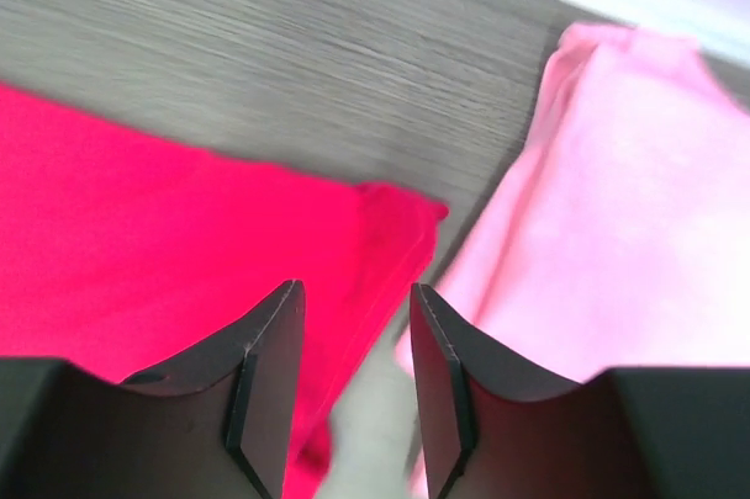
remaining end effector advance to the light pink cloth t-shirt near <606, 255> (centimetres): 4.3
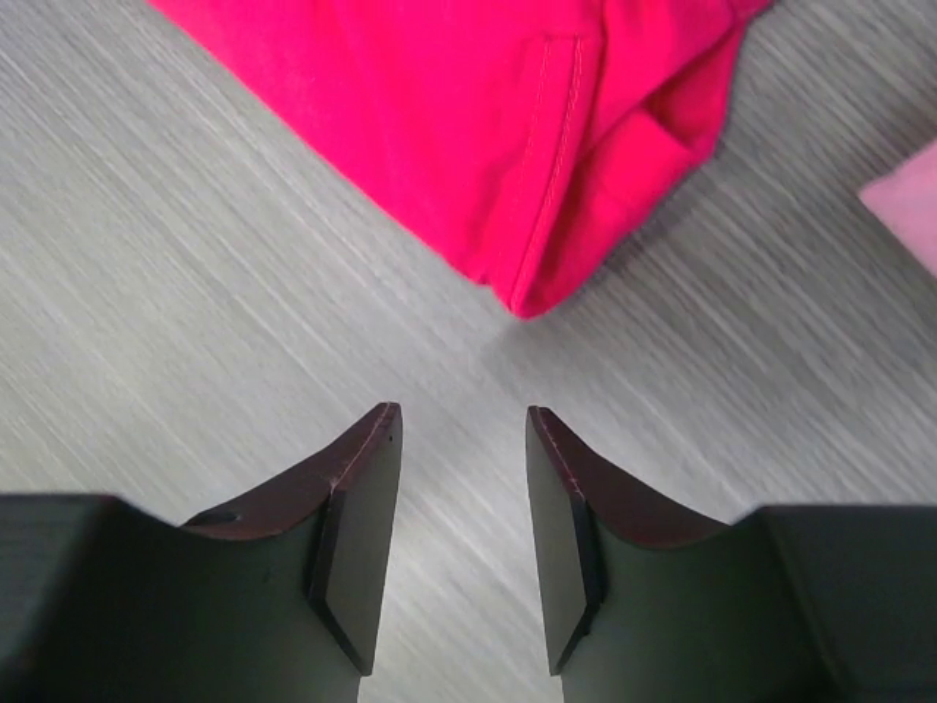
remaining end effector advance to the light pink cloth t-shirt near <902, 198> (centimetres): 2.4
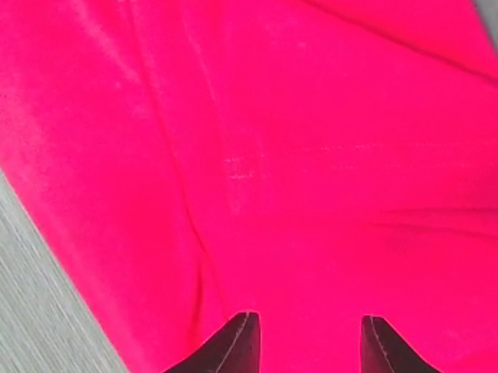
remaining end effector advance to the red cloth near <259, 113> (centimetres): 8.8
